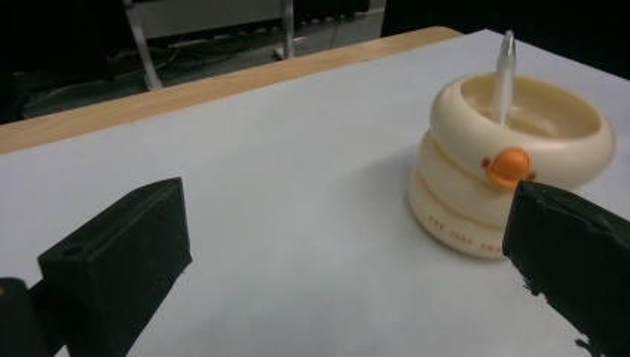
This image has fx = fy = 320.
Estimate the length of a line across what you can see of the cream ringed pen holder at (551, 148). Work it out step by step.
Real size ≈ 12.6 cm
Edge pixels: (418, 218), (567, 90)
Size in the image = √((567 − 418)² + (218 − 90)²) = 196 px
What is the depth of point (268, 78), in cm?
45.6
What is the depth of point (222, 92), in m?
0.421
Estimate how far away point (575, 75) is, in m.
0.453
